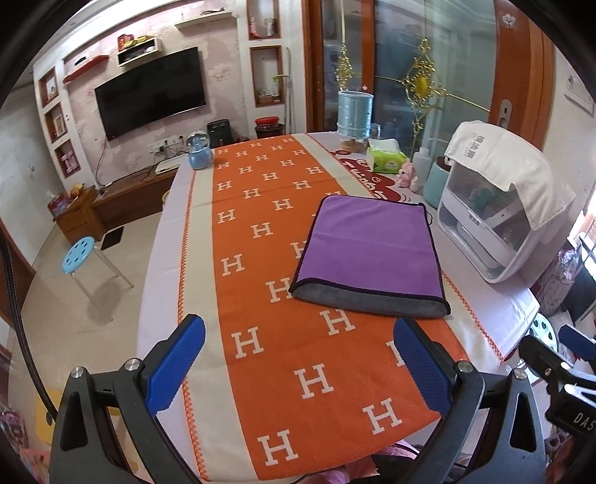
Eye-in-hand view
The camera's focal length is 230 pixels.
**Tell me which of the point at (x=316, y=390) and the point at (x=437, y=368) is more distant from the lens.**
The point at (x=316, y=390)

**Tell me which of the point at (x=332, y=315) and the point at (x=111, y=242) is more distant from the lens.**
The point at (x=111, y=242)

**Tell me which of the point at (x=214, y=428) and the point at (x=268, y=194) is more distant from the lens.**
The point at (x=268, y=194)

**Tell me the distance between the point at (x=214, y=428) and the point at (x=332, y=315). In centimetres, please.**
Approximately 26.3 cm

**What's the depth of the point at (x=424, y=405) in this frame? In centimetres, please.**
Approximately 24.3 cm

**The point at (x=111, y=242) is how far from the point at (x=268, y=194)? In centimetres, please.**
Approximately 202.4 cm

